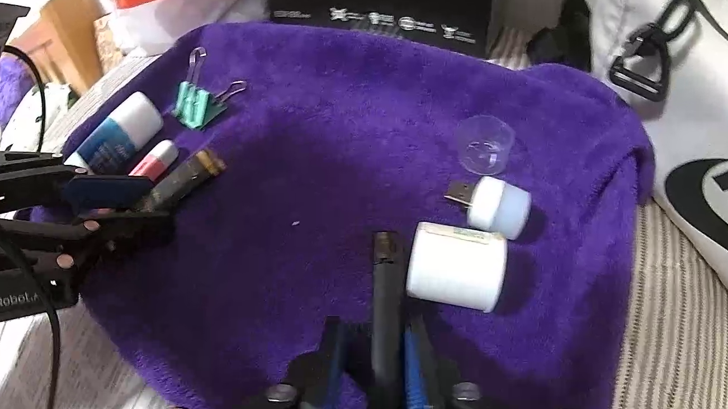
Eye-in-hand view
Question: To reach the small white bottle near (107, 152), does the white roll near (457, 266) need to go left or right, judging by the image?
Answer: left

Question: Would the white roll be narrow enough to fit between fingers spread 20 millimeters apart? (yes/no)
Answer: no

Question: Relative to the purple towel near (336, 142), tell me if the white roll is right or left in the image.
Answer: right

Question: The white roll is the goal: which vertical direction on screen gets the small white bottle there?
Answer: down

Question: Which direction in the image, down or up, should the purple towel near (336, 142) be moved toward the white roll?
Answer: down

Question: Toward the purple towel near (336, 142): does the white roll go closer to the camera or farther from the camera?
Answer: farther

Question: With the white roll as the destination, does the small white bottle travel closer to the camera or farther from the camera?
Answer: closer

